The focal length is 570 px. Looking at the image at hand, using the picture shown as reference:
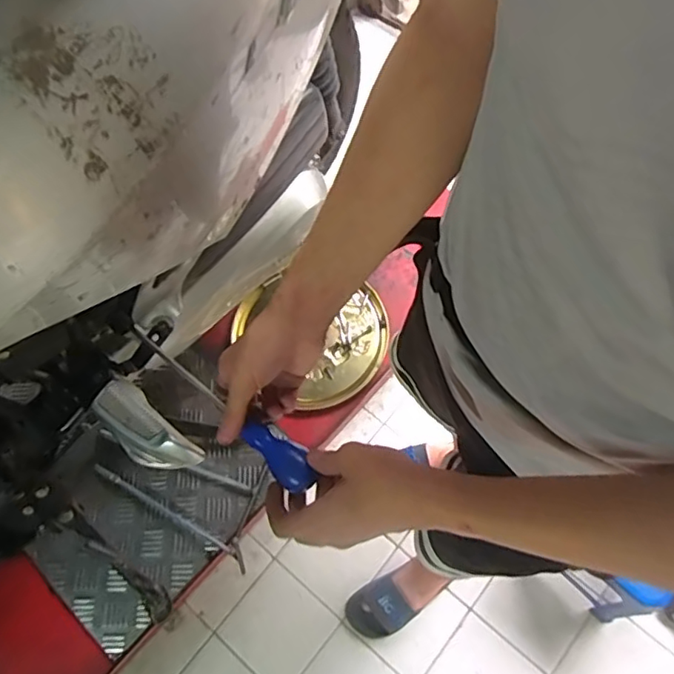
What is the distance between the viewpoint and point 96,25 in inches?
12.77

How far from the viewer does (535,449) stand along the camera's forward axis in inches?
17.18

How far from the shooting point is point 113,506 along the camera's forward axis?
33.72 inches

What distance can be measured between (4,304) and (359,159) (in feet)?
0.87

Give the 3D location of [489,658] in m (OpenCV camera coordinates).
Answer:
(0.309, 0.652, 1.153)

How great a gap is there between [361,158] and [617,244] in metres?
0.21

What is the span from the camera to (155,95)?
36.3 cm

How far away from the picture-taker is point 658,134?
0.649 feet

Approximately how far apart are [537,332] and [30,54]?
12.81 inches

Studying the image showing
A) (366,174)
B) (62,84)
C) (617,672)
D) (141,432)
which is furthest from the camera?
(617,672)

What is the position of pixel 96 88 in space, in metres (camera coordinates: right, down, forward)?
(-0.143, -0.148, 0.338)

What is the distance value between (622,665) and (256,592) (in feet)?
2.50

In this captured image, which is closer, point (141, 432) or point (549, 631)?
point (141, 432)

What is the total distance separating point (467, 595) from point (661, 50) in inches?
47.85

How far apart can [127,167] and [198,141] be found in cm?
6.0

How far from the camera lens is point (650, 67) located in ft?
0.60

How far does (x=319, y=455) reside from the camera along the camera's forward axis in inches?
17.75

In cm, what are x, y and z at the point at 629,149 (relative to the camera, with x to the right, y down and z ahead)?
(10.9, -6.9, 21.1)

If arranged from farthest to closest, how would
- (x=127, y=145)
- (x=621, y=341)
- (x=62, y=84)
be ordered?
(x=127, y=145), (x=62, y=84), (x=621, y=341)

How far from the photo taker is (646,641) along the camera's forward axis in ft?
3.79

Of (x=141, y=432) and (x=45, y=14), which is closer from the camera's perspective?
(x=45, y=14)

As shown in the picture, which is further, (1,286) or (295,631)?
(295,631)

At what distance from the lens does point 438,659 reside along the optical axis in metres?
1.15
